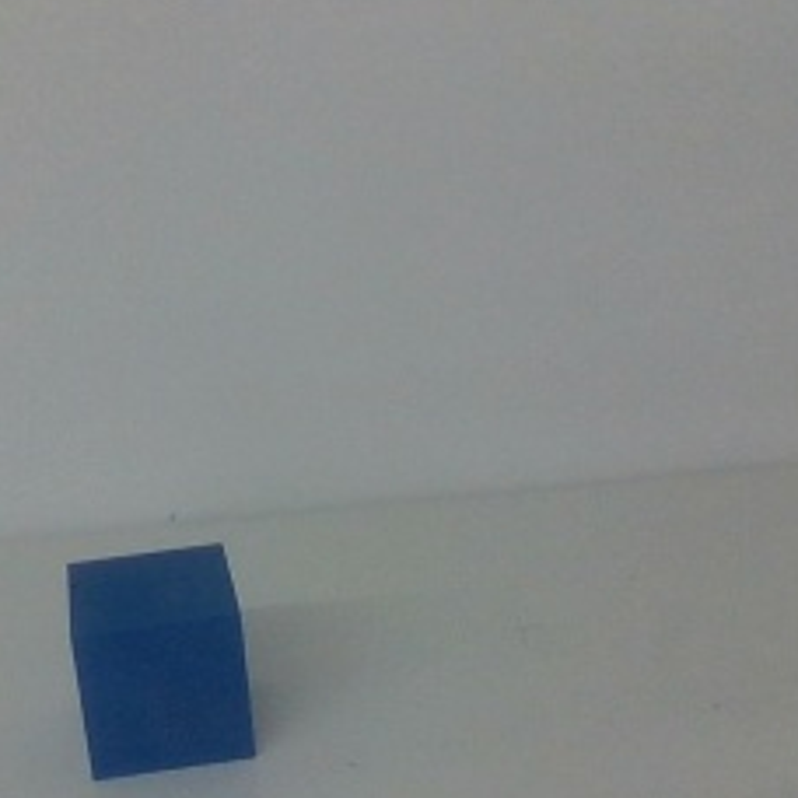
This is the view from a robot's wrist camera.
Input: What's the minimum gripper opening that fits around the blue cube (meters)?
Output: Approximately 0.049 metres
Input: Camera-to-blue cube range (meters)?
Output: Approximately 0.485 metres
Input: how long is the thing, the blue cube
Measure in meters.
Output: Approximately 0.070 metres
